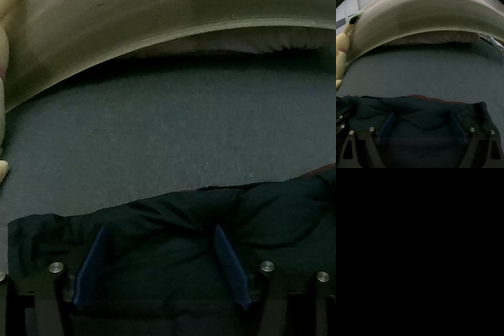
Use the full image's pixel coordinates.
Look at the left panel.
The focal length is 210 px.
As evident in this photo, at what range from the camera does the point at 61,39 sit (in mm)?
289

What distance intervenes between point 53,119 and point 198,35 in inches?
11.17

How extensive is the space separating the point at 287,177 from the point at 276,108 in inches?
4.33

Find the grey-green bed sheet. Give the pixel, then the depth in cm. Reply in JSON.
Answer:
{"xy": [175, 132], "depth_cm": 22.6}

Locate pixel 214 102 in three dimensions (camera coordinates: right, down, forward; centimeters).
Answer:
(6.2, -8.6, 25.4)

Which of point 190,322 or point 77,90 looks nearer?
point 190,322

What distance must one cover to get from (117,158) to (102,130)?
5.8 centimetres

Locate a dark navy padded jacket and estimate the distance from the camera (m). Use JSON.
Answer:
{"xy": [192, 218], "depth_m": 0.134}

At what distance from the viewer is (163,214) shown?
5.31 inches

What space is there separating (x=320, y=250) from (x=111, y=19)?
41.1cm

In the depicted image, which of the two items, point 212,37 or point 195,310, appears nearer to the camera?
point 195,310

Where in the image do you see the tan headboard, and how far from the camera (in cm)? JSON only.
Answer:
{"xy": [192, 5], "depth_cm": 25.1}

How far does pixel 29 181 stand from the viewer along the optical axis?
214 millimetres

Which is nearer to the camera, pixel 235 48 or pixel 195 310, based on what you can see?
pixel 195 310

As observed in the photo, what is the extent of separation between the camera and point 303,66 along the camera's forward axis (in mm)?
312

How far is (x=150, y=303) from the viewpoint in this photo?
107mm

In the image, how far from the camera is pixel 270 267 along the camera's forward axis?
7.3 centimetres

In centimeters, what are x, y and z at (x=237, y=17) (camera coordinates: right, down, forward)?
(11.7, -24.8, 25.7)

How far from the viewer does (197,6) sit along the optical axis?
0.252m

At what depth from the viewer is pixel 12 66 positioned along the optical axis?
30.8cm
